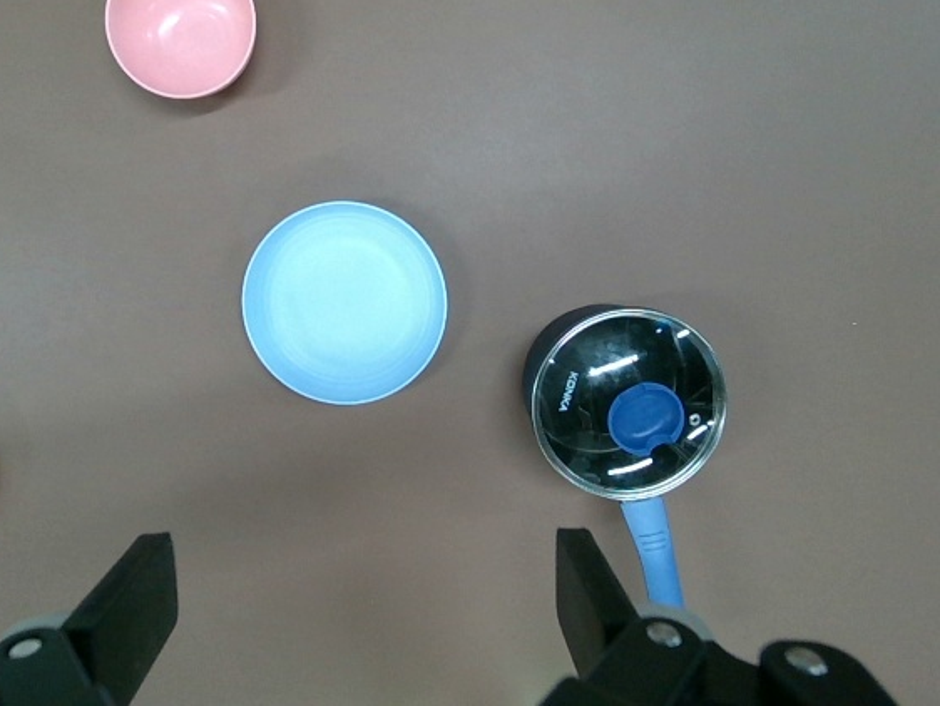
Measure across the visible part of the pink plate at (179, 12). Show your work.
True size ≈ 13.2 cm
Opposite edges: (106, 20), (255, 20)
Size in the image = 255 − 106 = 149 px
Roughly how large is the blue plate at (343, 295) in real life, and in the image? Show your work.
True size ≈ 19.8 cm
Opposite edges: (243, 302), (447, 302)
Size in the image = 447 − 243 = 204 px
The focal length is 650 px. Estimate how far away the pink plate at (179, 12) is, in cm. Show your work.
Depth = focal length × true size / size in the image = 650 × 13.2 / 149 = 57.6 cm
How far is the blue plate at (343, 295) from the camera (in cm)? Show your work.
Depth = focal length × true size / size in the image = 650 × 19.8 / 204 = 63.1 cm
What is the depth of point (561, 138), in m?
0.625
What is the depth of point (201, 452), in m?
0.667
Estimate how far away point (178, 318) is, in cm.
65.4
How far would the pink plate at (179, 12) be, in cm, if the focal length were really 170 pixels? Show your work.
Depth = focal length × true size / size in the image = 170 × 13.2 / 149 = 15.1 cm
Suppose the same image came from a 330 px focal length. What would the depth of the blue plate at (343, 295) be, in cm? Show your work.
Depth = focal length × true size / size in the image = 330 × 19.8 / 204 = 32.0 cm
